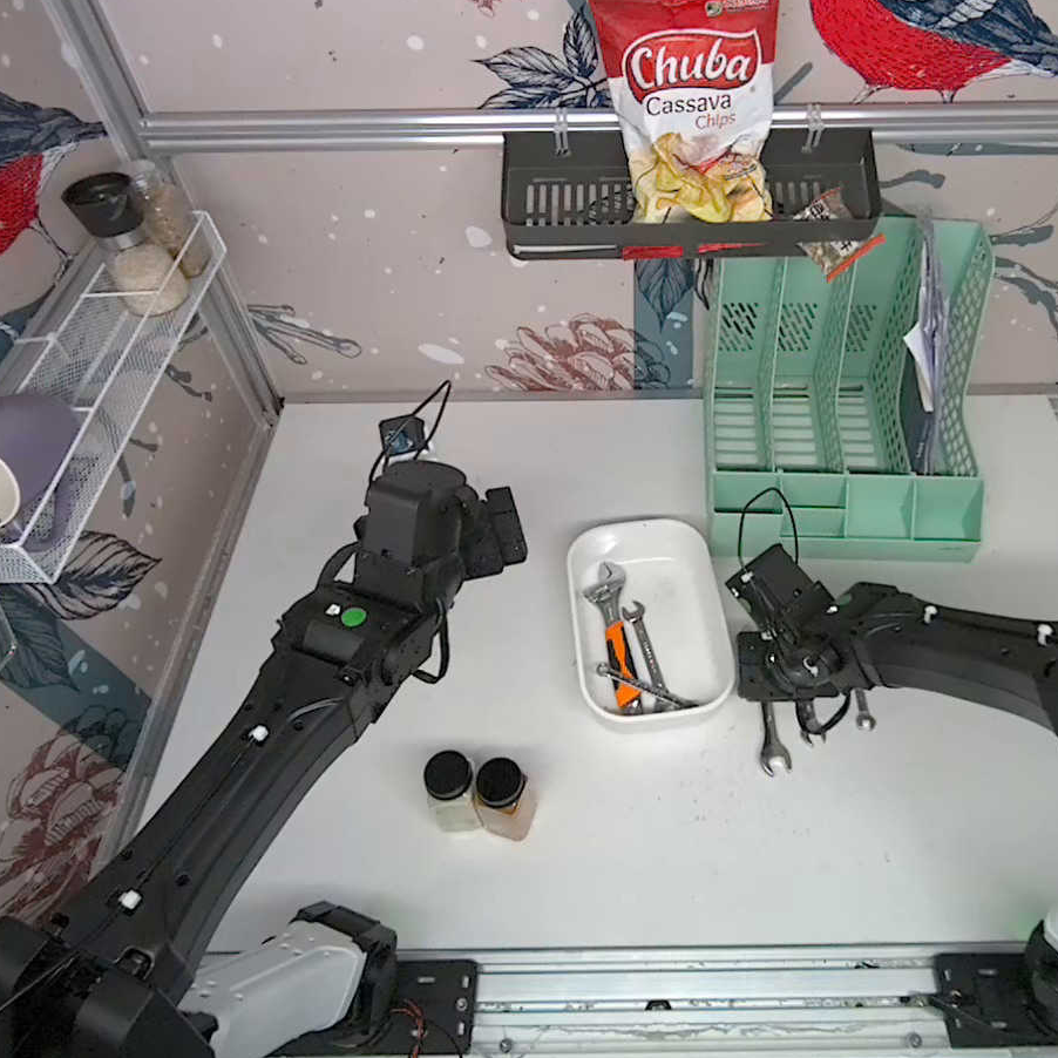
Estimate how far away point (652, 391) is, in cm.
128.1
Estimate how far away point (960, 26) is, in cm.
90.8
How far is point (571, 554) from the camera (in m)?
0.98
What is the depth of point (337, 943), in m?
0.63
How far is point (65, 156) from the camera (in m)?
0.86
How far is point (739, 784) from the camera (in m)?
0.88
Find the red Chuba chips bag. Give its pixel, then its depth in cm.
(689, 68), 81.9 cm
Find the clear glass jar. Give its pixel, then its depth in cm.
(167, 214), 86.4 cm
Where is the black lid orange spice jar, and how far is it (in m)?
(504, 804), 0.773 m
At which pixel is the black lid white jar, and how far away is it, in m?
(109, 204), 0.792 m
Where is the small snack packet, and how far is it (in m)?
(832, 256), 0.915 m
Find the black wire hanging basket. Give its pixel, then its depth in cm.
(564, 192), 96.5 cm
